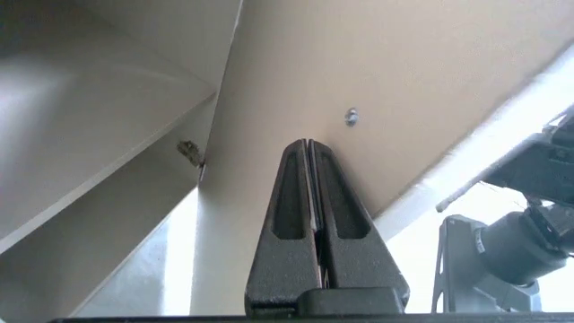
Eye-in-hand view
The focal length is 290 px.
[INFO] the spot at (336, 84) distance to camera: 140 mm.
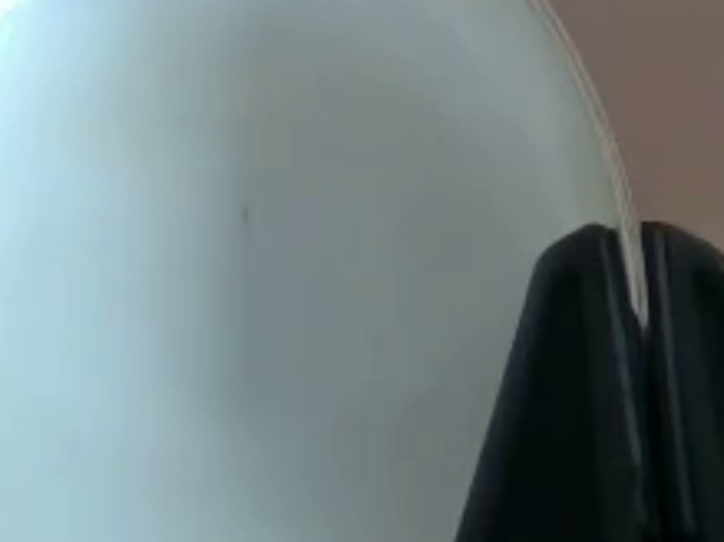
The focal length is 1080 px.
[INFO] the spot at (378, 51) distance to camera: 162 mm.
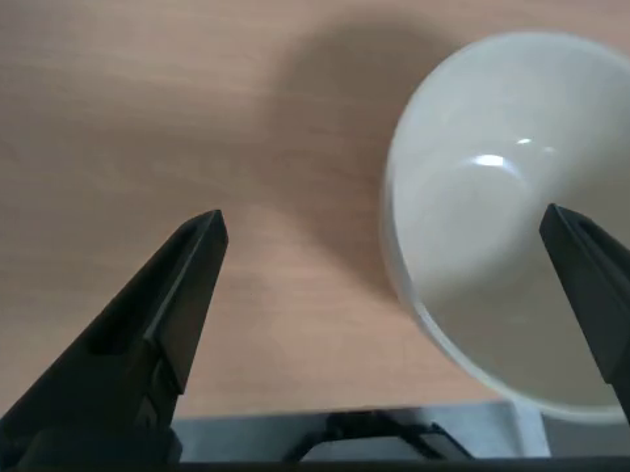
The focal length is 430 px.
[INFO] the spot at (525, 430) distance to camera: 961 mm.
